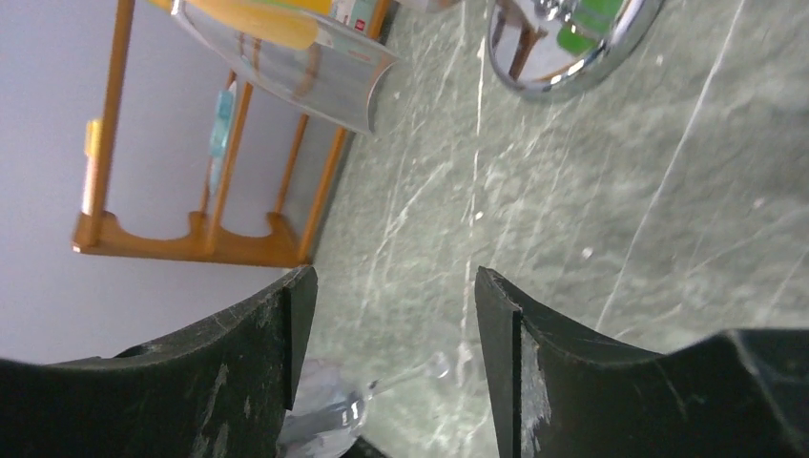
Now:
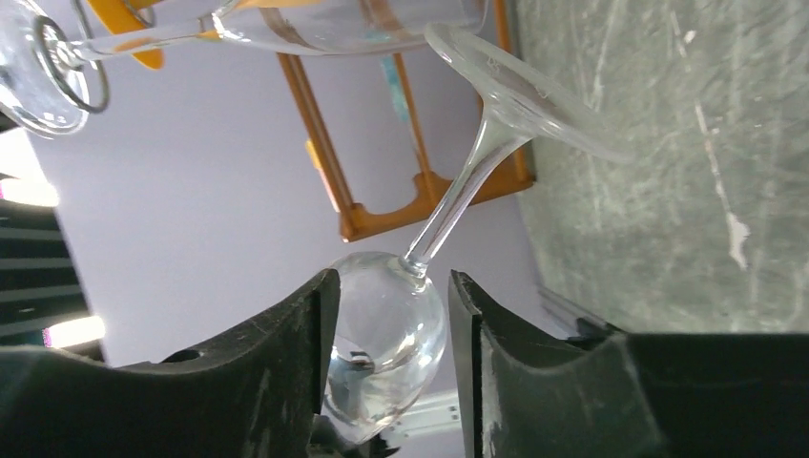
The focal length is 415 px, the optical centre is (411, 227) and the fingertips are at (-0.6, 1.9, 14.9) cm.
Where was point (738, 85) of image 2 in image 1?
[496, 260]
